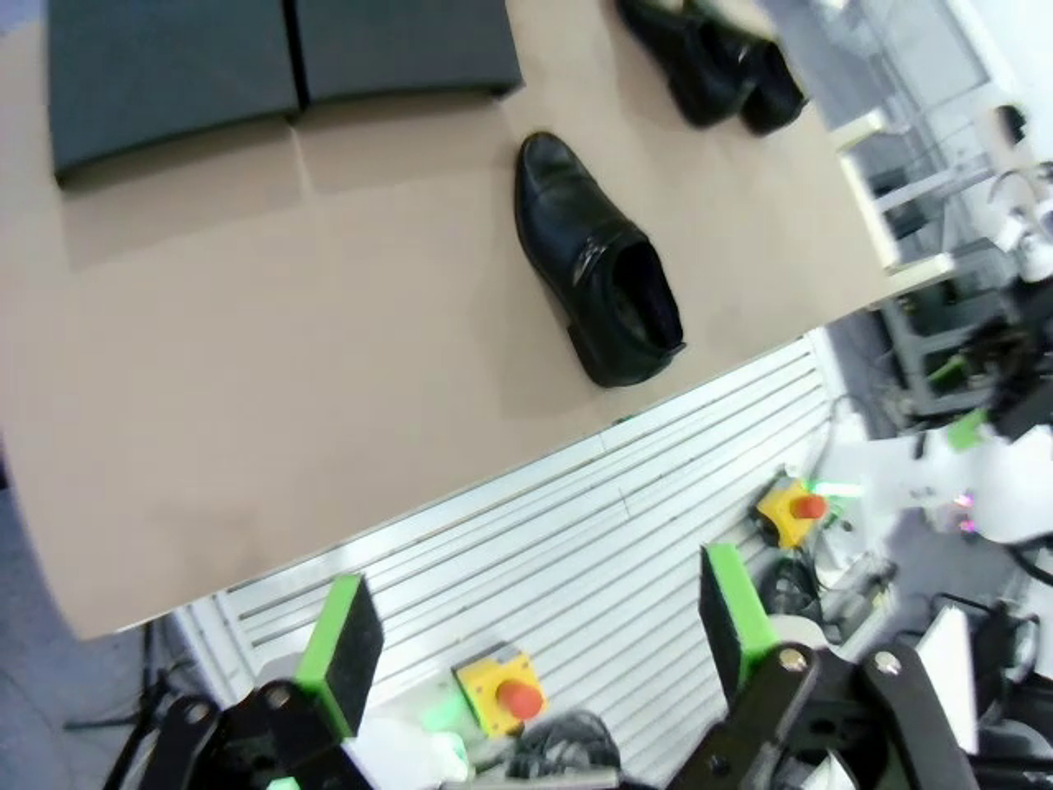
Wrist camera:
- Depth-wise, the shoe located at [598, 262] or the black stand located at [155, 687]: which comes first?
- the shoe
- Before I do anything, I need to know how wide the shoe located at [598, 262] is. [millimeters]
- around 99 mm
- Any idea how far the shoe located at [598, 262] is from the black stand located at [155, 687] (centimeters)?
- around 124.9 cm
